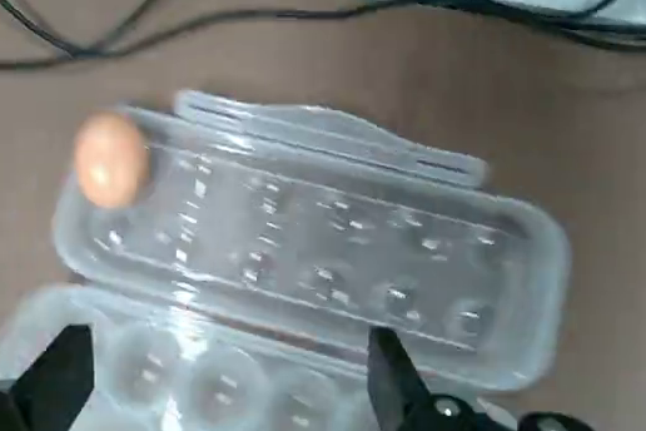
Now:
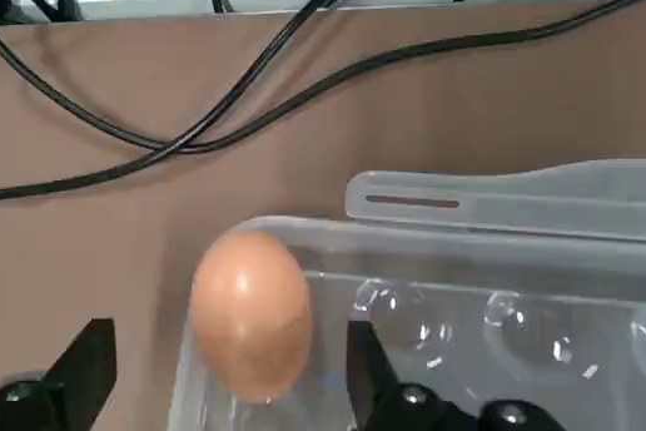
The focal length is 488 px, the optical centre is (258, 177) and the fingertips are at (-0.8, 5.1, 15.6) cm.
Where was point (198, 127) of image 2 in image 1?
[102, 40]
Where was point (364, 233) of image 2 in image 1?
[184, 126]
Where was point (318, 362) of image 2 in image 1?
[148, 194]
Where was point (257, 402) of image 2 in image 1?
[109, 211]
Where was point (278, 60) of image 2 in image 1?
[163, 1]
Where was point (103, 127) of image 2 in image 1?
[35, 30]
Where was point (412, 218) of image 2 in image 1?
[212, 122]
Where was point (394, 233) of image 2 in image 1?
[201, 129]
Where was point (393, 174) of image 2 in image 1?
[203, 94]
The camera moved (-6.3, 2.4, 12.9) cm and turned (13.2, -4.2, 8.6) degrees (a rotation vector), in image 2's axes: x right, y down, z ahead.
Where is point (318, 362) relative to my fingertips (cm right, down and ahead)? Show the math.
In image 1: (148, 194)
Lens distortion: small
Without the rotation = (148, 194) rotated by (-13.2, 4.2, -8.6) degrees = (194, 322)
Parallax in x = 194 - 318 = -124 px
Pixels from centre = 194 - 258 = -64 px
Depth = (focal length × move right - pixels from centre × move ahead) / parallax = (488 × (-6.3) - (-64) × 12.9) / (-124) = (-3074.4 - (-825.6)) / (-124) = -2248.8 / (-124) = 18.1 cm
Right of the camera = (x - centre x) × depth / focal length = (318 - 258) × 18.1 / 488 = 2.2 cm
Down from the camera = (y - centre y) × depth / focal length = (362 - 177) × 18.1 / 488 = 6.9 cm
Offset = (right, down, depth) - fingertips = (2.2, 6.9, 18.1) - (-0.8, 5.1, 15.6) = (3.0, 1.8, 2.5) cm
Between the fingers? no
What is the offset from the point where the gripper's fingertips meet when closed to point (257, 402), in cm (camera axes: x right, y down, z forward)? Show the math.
In image 1: (109, 211)
Lens distortion: small
Without the rotation = (109, 211) rotated by (-13.2, 4.2, -8.6) degrees = (157, 346)
Parallax in x = 157 - 257 = -100 px
Pixels from centre = 157 - 258 = -101 px
Depth = (focal length × move right - pixels from centre × move ahead) / parallax = (488 × (-6.3) - (-101) × 12.9) / (-100) = (-3074.4 - (-1302.9)) / (-100) = -1771.5 / (-100) = 17.7 cm
Right of the camera = (x - centre x) × depth / focal length = (257 - 258) × 17.7 / 488 = 0.0 cm
Down from the camera = (y - centre y) × depth / focal length = (402 - 177) × 17.7 / 488 = 8.2 cm
Offset = (right, down, depth) - fingertips = (0.0, 8.2, 17.7) - (-0.8, 5.1, 15.6) = (0.8, 3.1, 2.1) cm
Between the fingers? no
